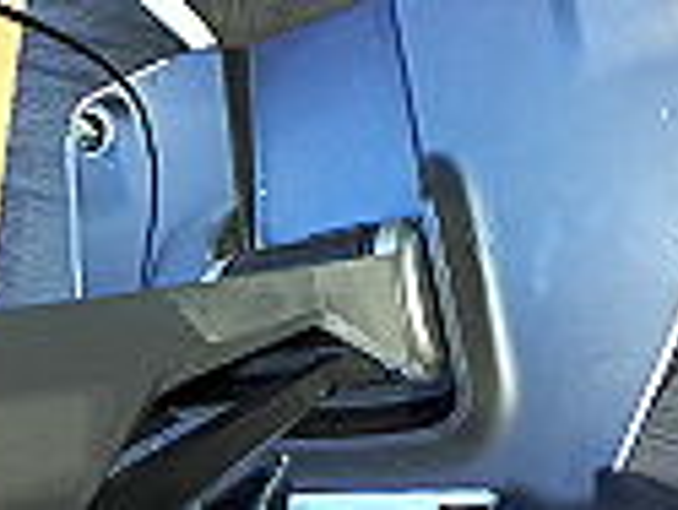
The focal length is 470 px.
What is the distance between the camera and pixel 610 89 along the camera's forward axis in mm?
373

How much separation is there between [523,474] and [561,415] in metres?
0.058

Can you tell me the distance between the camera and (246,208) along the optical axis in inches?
19.99

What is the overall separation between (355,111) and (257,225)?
0.521 feet

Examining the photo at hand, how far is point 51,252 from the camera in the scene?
1.027 metres

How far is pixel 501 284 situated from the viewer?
393 millimetres

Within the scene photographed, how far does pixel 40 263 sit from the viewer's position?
40.98 inches

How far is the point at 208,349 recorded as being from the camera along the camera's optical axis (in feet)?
0.575

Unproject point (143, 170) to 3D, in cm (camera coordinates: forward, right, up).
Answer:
(55.2, -22.2, 9.6)

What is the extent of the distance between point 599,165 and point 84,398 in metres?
0.385

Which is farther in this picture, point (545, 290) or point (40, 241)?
point (40, 241)

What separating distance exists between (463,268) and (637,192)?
0.147m

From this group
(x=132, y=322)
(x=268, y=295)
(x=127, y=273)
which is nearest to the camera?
(x=132, y=322)

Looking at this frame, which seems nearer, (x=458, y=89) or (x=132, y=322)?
(x=132, y=322)

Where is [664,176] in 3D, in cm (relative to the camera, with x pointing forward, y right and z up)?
(35.2, 25.1, 6.1)

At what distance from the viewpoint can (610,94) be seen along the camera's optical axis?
1.223 ft

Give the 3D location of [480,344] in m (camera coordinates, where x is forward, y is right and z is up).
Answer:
(0.396, 0.120, -0.076)

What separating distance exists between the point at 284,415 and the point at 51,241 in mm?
994

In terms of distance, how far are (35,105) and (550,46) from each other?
104.0 cm

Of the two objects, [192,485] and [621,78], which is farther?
[621,78]

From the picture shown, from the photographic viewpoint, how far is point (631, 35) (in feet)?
1.212

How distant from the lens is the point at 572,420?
365mm

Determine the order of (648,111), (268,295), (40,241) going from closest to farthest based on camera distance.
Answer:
(268,295) → (648,111) → (40,241)
